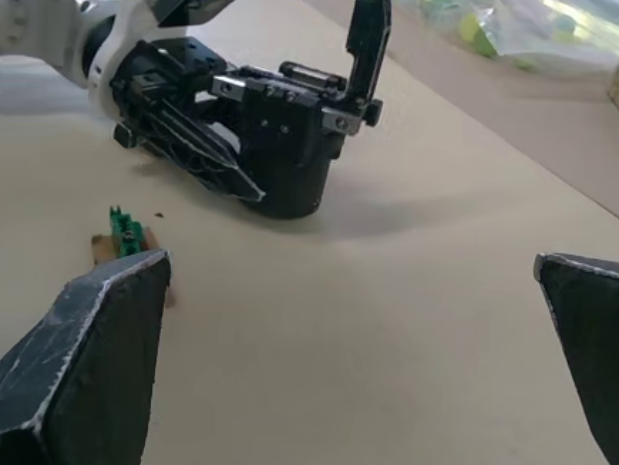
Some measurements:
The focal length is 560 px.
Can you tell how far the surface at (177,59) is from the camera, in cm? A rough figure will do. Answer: approximately 29 centimetres
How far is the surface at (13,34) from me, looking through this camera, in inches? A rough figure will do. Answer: approximately 12 inches
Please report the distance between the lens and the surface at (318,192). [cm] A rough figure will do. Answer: approximately 28 centimetres
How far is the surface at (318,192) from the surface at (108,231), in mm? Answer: approximately 101 millimetres
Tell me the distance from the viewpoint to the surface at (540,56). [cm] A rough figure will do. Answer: approximately 52 centimetres
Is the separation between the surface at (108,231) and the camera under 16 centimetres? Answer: nope
